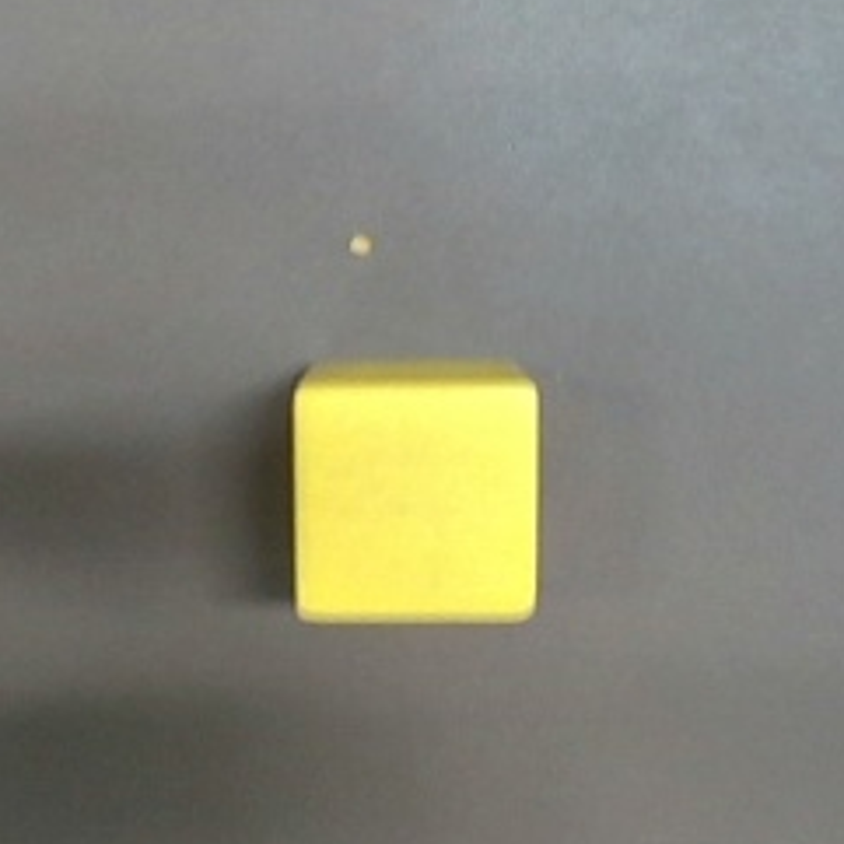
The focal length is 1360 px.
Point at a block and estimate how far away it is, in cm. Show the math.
Position in the image: (418, 450)
Edge pixels: (295, 492), (537, 492)
Span in the image = 537 - 295 = 242 px
Real span ~ 4.4 cm
Distance from the camera = focal length * real span / span in the image = 1360 * 4.4 / 242 = 24.7 cm
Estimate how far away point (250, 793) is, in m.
0.319
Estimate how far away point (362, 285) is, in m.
0.306
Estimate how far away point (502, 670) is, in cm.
31.3
